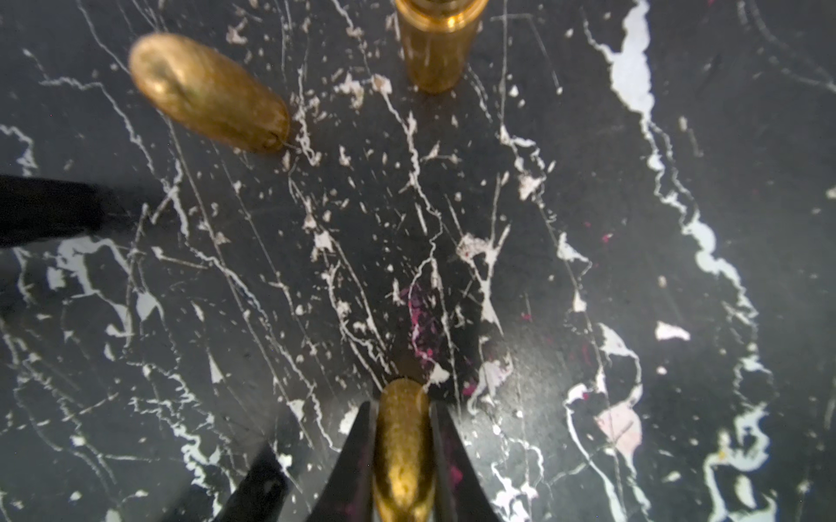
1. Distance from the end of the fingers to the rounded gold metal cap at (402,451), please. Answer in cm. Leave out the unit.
2.1
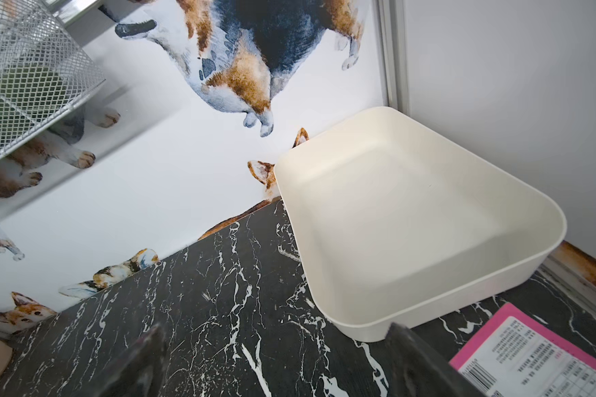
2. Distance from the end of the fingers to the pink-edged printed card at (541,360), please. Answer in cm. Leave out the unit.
27.8
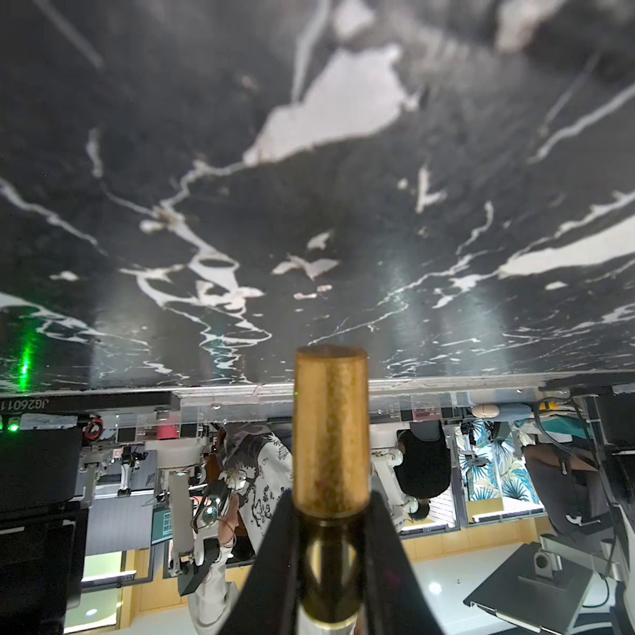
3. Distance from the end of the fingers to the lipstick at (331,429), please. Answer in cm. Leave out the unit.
3.3
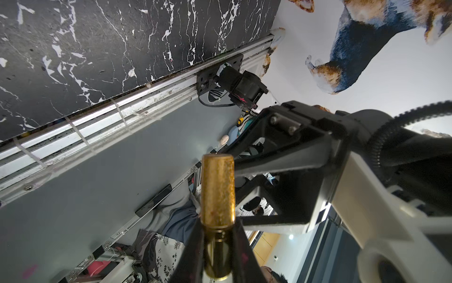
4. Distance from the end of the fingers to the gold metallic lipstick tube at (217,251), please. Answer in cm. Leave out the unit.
2.3
